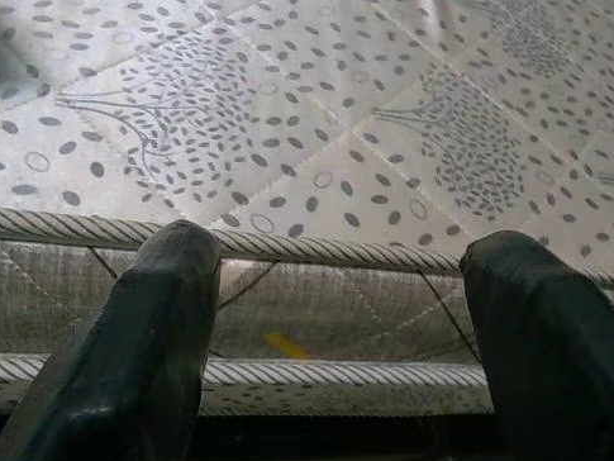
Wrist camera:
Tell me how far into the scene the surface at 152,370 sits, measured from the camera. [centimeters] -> Approximately 6.0 centimeters
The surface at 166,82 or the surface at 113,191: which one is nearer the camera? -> The surface at 113,191
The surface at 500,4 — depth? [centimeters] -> Approximately 40.1 centimeters
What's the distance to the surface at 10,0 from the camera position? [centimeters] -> Approximately 26.1 centimeters
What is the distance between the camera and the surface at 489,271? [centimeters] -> Approximately 9.1 centimeters
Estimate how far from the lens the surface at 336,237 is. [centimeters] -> Approximately 24.3 centimeters
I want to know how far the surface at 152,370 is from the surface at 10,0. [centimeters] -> Approximately 27.8 centimeters
